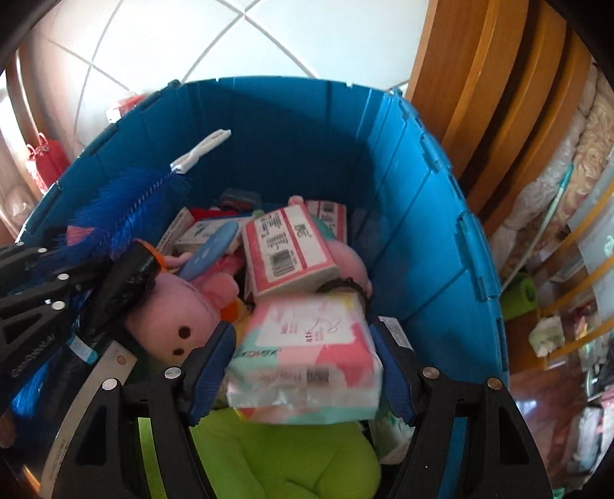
From the lens, the pink plush pig near (180,318) is about 4.9 in away.
From where the picture was taken, the blue plastic bin near (403,192) is about 9.1 in away.
From where the picture was taken, the green plush near (276,457) is about 4.0 in away.
distance from the blue plastic bin near (403,192) to the pink plush pig near (180,318) is roughly 9.3 in
Looking through the camera, the point at (399,195) is about 9.5 in away.
The distance between the camera and the point at (408,297) comes out to 7.5 in.
Along the camera's viewing axis, the point at (393,115) is 10.8 in out.
